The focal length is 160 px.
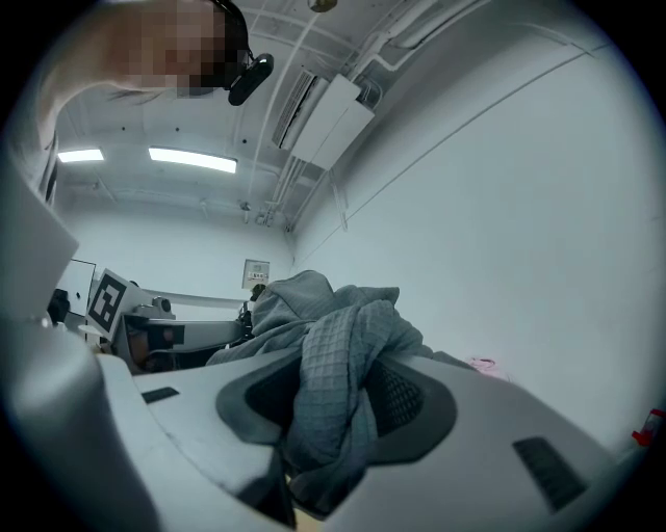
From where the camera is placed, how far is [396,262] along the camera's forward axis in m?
1.07

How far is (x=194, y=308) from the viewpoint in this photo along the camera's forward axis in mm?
2095

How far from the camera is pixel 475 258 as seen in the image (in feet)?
2.10

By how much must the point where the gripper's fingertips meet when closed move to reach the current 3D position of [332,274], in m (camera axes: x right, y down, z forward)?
(-0.021, 0.027, 1.706)

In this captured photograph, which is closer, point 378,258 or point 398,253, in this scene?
point 398,253

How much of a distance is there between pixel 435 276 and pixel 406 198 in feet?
1.99

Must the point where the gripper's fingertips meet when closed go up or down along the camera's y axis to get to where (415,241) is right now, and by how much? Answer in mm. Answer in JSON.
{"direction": "up", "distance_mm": 227}

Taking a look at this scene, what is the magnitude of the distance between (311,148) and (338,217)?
2.863 feet

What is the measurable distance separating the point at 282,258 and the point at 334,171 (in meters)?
1.91

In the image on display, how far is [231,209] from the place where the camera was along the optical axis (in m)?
2.62

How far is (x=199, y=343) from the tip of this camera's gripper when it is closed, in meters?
0.13

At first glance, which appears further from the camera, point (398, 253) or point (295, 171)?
point (295, 171)

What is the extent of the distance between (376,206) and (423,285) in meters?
0.80

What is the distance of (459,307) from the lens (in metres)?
0.68

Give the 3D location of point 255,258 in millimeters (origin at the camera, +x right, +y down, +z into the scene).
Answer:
(-1528, -189, 2838)

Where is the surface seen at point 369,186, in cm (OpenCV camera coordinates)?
(34.7, -81.1, 144.1)

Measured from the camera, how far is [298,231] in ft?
10.39

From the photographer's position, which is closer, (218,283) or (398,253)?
(398,253)

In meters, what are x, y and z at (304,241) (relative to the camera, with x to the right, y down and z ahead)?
(-0.547, -0.474, 2.766)

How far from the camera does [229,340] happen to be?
14.2cm

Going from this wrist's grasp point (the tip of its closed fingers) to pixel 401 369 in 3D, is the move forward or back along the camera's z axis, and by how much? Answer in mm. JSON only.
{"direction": "back", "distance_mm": 41}

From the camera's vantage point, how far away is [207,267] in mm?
2323

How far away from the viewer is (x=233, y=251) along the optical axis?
2.64 m

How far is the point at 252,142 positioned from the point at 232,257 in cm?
194.8

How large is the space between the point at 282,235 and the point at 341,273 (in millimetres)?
2144

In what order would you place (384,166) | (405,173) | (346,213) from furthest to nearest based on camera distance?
(346,213), (384,166), (405,173)

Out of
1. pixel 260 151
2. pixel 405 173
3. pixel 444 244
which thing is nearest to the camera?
pixel 444 244
